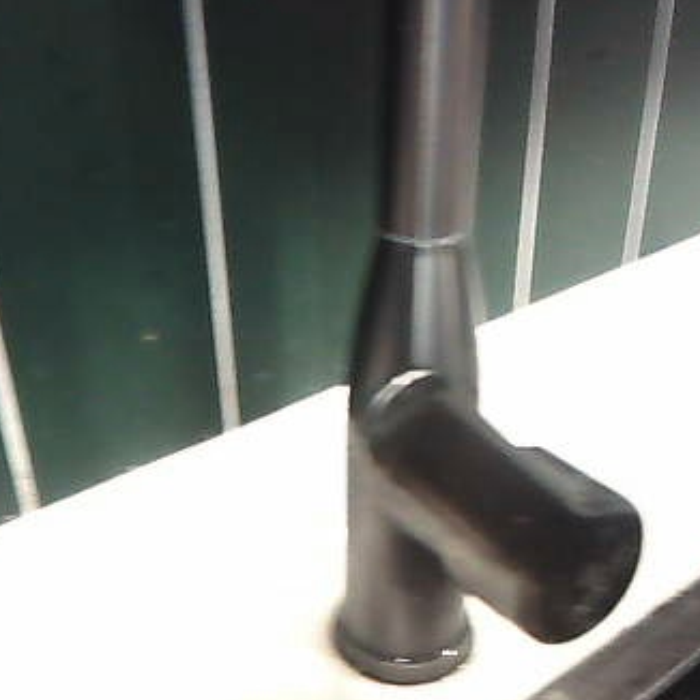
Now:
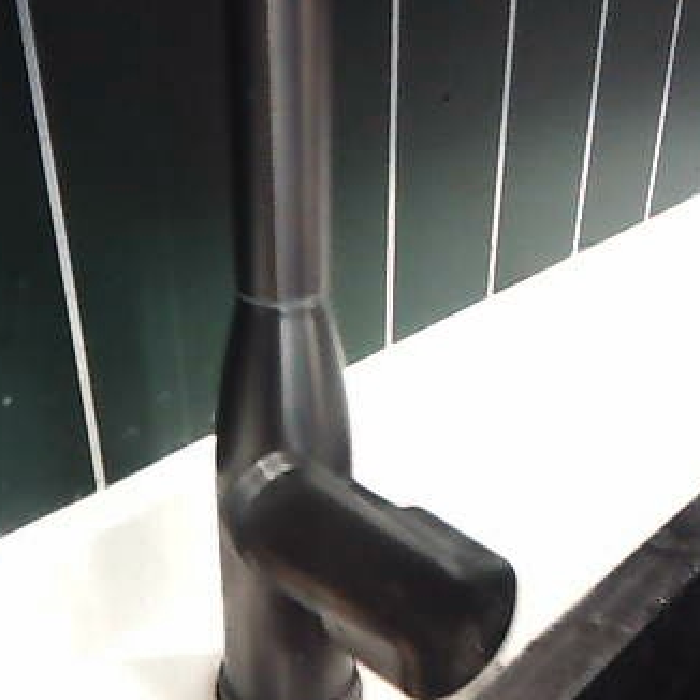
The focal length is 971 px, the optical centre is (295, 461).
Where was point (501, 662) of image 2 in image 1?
[622, 621]
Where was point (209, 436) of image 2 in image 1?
[340, 384]
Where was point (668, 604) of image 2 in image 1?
out of view
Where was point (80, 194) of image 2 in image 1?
[229, 137]
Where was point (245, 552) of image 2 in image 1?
[370, 491]
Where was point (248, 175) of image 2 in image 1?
[395, 111]
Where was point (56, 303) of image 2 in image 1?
[201, 243]
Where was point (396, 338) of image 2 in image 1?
[531, 299]
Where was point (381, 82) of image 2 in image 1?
[531, 35]
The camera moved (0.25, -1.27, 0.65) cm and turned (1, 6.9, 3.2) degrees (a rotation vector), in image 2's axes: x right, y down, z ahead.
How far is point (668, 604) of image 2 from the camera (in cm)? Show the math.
In image 1: out of view, so can't triangulate
Estimated depth ≈ 35.7 cm
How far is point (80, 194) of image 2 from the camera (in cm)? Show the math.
In image 1: (229, 137)
Lens distortion: small
With the camera's turn undone = (229, 137) rotated by (-1, -6.9, -3.2) degrees = (93, 158)
Parallax in y = 158 - 194 = -36 px
Pixels from centre = 158 - 461 = -303 px
Depth = (focal length · move down - pixels from centre · move ahead) / parallax = (971 · (-1.27) - (-303) · 0.65) / (-36) = (-1233.17 - (-196.95)) / (-36) = -1036.22 / (-36) = 28.8 cm
